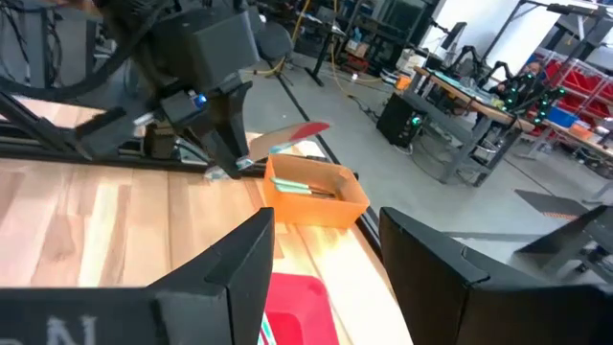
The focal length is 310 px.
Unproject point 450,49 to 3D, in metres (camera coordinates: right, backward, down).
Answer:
(1.758, -3.733, -1.457)

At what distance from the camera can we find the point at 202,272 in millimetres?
61

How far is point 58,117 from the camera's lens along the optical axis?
0.564m

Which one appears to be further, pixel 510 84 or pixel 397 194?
pixel 510 84

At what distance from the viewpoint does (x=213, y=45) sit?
17.8 cm

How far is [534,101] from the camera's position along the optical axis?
3.007 m

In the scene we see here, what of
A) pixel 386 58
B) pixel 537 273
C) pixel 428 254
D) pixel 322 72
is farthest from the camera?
pixel 386 58

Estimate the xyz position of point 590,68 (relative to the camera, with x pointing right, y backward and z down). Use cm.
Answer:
(375.0, -405.2, -133.3)

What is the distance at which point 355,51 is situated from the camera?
17.201ft

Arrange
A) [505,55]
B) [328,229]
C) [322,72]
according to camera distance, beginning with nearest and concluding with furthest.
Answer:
[328,229] → [505,55] → [322,72]

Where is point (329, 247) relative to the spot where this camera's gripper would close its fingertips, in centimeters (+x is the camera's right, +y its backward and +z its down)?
(3.1, -43.2, 11.6)

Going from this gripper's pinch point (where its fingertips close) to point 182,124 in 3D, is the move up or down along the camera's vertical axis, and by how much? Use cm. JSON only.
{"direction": "up", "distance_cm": 5.2}

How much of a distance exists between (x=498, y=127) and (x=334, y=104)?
1.821 metres

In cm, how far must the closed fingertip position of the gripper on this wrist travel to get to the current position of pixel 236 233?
3.9

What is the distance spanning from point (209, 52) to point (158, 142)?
0.395 meters

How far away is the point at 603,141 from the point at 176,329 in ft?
19.230

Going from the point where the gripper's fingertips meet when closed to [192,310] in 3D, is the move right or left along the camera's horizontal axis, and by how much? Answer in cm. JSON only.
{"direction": "left", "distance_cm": 2.6}

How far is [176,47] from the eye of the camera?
0.185m

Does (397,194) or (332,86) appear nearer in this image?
(397,194)

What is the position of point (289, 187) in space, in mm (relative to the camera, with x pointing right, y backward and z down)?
(-26, -529, 29)

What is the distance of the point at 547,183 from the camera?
4.209 m

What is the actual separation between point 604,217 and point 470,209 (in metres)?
0.918

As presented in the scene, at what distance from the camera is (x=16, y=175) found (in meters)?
0.430

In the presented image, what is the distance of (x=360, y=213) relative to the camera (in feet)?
1.906

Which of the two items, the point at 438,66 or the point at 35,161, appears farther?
the point at 438,66

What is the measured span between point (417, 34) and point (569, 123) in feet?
8.355

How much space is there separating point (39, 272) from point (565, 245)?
3097 mm
